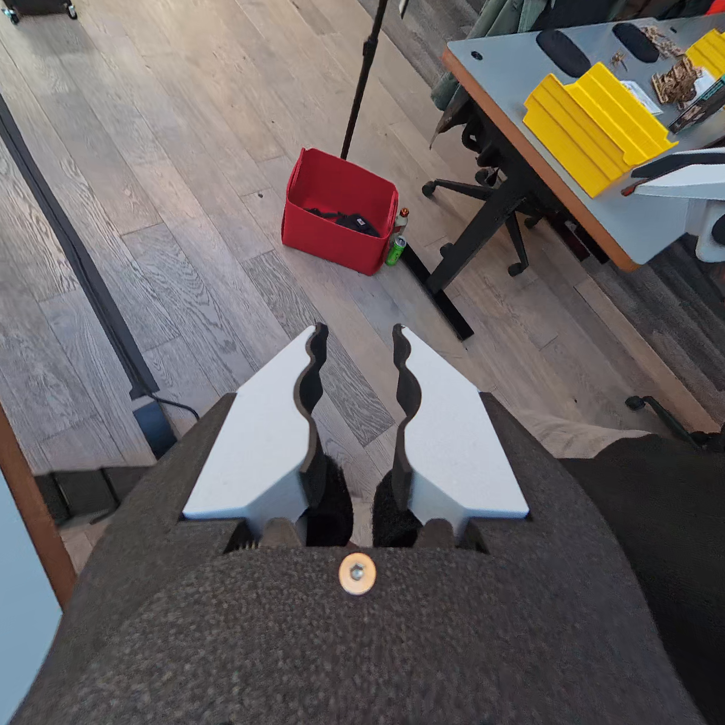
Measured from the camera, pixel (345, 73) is 5.9 ft away.
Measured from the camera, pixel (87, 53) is 4.6 ft away.
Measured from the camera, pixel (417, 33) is 6.9 ft away.
